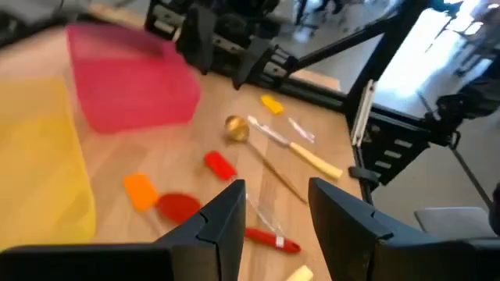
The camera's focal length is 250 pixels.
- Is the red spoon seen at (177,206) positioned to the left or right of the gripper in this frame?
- Left
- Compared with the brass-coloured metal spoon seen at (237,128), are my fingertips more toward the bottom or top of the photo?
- Bottom
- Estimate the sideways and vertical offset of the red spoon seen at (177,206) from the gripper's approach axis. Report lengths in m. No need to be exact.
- 0.11 m to the left, 0.14 m down
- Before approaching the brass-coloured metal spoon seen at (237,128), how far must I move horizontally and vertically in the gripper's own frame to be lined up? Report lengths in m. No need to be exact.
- 0.04 m to the left, 0.08 m down
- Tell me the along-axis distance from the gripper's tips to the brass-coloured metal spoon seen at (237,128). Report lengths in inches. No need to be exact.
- 14 in
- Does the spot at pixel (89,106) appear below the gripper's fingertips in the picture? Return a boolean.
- False
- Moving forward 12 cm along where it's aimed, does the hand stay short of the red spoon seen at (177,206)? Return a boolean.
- True
